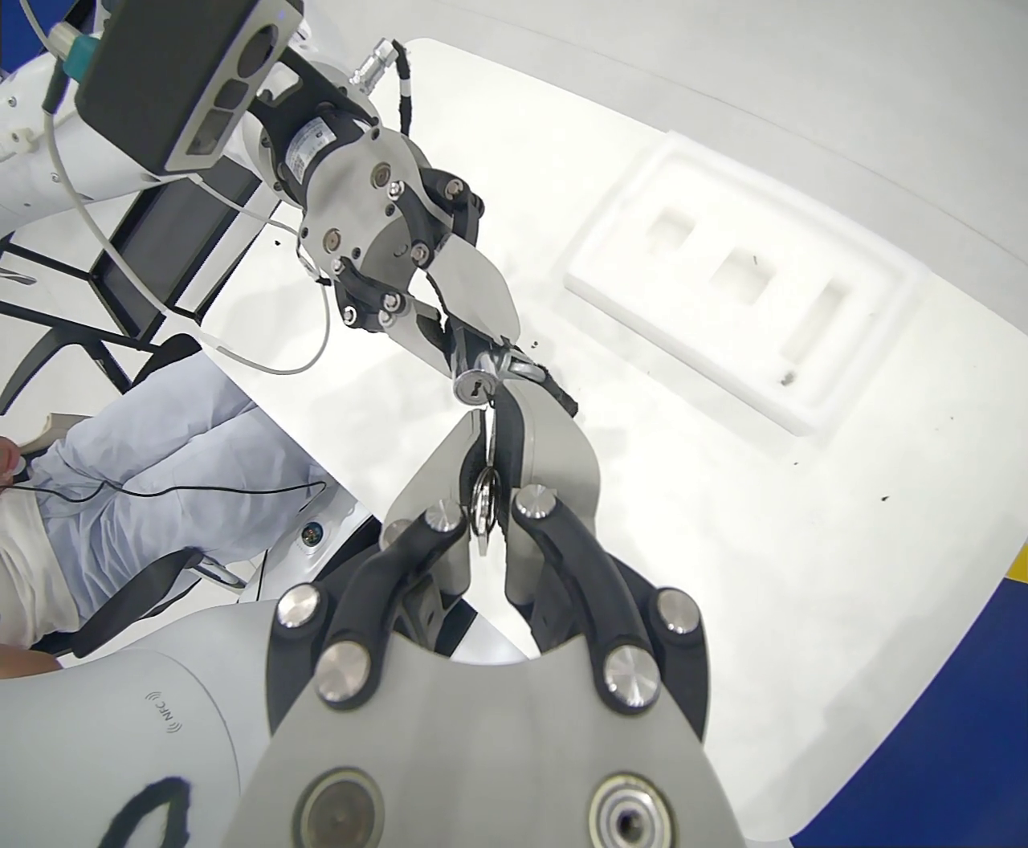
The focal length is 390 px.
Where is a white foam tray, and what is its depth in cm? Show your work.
Pixel: (755, 283)
Edge pixels: (614, 192), (878, 361)
Apparent span = sqrt((878 - 614)**2 + (361 - 192)**2) = 313 px
Actual span ~ 32.8 cm
Depth = focal length * actual span / apparent span = 390 * 32.8 / 313 = 40.9 cm
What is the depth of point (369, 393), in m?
0.51
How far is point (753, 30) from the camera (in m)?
1.04
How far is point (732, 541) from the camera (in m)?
0.39
